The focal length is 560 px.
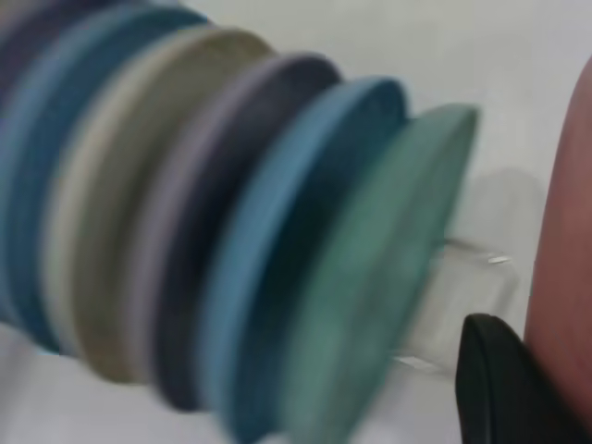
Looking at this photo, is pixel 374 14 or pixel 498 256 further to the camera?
pixel 374 14

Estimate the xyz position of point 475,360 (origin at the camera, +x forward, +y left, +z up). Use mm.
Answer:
(111, -34, -26)

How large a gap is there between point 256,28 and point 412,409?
29.7 cm

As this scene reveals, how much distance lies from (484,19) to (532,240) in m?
0.154

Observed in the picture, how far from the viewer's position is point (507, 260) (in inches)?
14.58

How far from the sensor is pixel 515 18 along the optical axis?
1.264ft

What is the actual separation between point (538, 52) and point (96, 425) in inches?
16.10

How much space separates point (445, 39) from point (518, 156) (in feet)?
0.314

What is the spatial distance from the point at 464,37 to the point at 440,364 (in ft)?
0.728

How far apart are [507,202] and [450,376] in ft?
0.395

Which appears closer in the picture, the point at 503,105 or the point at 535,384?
the point at 535,384

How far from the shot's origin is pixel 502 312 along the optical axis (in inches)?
14.47

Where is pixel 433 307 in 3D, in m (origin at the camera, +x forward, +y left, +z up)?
(0.377, -0.087, -0.052)

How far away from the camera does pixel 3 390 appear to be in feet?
1.461

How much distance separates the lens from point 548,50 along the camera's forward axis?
379 mm

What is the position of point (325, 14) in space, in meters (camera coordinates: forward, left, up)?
(0.423, -0.017, 0.160)

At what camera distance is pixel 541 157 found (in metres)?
0.372

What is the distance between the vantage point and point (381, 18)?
410mm

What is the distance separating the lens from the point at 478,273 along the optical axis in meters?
0.373

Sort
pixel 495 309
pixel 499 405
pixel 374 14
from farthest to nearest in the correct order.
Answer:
pixel 374 14
pixel 495 309
pixel 499 405

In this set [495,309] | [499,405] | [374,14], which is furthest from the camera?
[374,14]

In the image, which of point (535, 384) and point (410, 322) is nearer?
point (535, 384)

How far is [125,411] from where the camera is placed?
42.1 cm
